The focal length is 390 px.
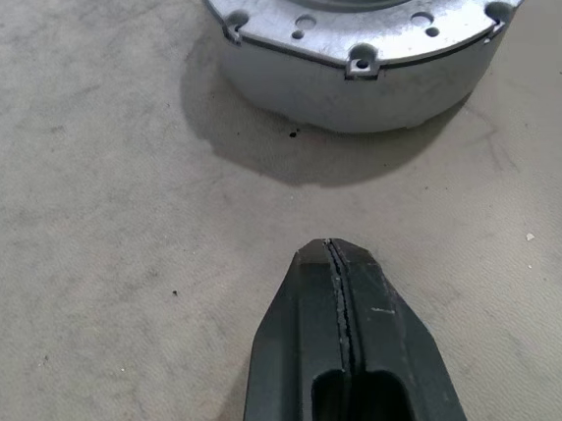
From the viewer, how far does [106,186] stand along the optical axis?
11.9cm

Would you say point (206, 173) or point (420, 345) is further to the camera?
point (206, 173)

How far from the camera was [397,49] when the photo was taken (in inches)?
3.55

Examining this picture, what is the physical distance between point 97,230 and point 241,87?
61 millimetres

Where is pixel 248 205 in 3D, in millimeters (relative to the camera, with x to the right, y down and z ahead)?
(-9, -1, 112)

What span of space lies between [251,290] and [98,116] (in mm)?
82

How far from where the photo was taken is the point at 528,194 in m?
0.104

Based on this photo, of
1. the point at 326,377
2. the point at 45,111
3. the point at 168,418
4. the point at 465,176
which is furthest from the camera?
the point at 45,111

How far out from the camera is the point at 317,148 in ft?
0.384

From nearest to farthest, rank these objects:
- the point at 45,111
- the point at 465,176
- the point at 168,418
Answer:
the point at 168,418 → the point at 465,176 → the point at 45,111

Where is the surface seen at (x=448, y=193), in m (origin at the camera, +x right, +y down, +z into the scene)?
(0.046, -0.005, 0.106)

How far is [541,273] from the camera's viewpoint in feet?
0.309

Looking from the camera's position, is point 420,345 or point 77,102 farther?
point 77,102

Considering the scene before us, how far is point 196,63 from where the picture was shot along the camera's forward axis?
13.8cm

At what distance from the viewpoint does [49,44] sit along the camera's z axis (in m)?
0.150

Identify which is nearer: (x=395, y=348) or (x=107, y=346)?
(x=395, y=348)

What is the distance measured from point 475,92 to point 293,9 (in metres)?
0.062

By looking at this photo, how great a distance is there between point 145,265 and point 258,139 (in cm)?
5.0

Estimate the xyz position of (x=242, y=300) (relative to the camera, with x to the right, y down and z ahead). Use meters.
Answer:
(-0.010, 0.023, 0.099)

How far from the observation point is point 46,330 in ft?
0.326

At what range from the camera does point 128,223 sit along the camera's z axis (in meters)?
0.113

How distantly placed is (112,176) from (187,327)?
5.5 centimetres

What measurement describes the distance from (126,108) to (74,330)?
7.3 cm
